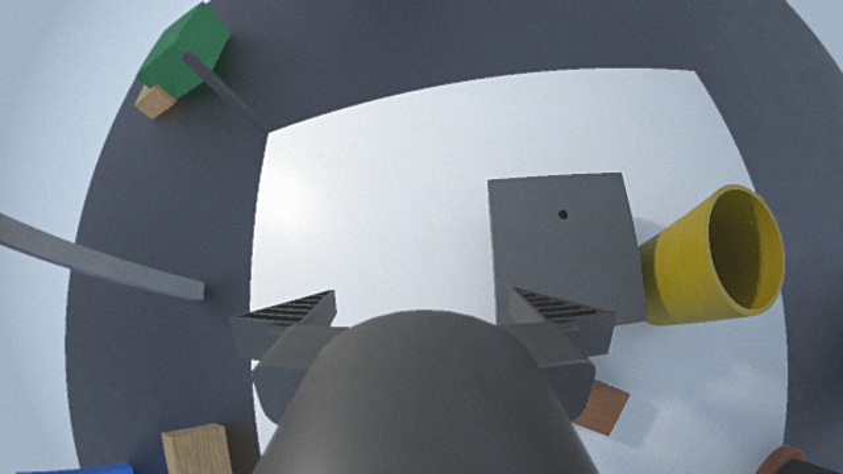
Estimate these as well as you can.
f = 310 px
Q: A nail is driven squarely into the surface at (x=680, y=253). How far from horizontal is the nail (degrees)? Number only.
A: 0
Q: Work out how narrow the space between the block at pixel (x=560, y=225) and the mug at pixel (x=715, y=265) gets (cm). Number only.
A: 1.3
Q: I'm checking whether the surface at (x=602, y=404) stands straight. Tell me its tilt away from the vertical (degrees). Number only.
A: 90
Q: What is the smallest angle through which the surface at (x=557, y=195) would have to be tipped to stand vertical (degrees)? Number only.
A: 90
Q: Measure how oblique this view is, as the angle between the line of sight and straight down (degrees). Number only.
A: 21
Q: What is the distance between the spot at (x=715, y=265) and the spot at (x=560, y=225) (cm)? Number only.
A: 13.3
